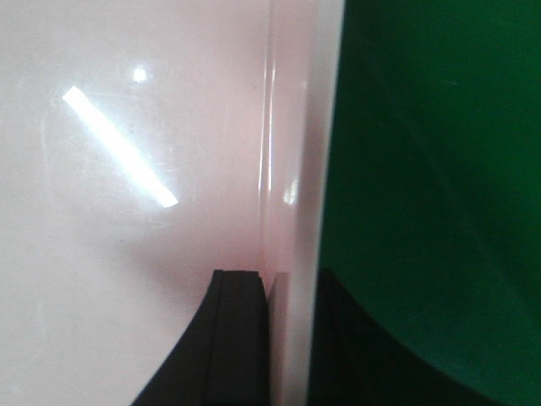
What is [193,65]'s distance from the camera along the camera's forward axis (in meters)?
0.17

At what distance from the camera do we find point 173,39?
163 millimetres

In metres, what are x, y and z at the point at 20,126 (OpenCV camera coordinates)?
(-0.096, -0.030, 0.164)

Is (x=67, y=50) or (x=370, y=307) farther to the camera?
(x=370, y=307)

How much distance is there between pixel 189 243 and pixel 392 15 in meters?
0.13

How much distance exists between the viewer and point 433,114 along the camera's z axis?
182 mm

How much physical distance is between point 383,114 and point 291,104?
0.152ft

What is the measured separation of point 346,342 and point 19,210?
0.474 ft

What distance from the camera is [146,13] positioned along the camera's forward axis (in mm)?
158

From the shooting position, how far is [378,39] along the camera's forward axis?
178 mm

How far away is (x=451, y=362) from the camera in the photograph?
20.0cm

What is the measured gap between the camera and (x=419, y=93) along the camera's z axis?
7.08 inches

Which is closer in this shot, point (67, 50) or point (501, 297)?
point (67, 50)

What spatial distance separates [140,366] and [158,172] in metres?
0.08

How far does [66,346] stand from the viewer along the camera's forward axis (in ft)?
0.59

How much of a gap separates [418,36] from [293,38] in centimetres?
5.4

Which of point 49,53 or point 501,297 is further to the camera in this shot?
point 501,297

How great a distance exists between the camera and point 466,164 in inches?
7.32

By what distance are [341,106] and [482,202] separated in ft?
0.25

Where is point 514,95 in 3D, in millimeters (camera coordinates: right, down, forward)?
(105, -47, 182)

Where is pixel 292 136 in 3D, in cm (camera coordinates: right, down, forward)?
(0.9, -2.6, 16.5)
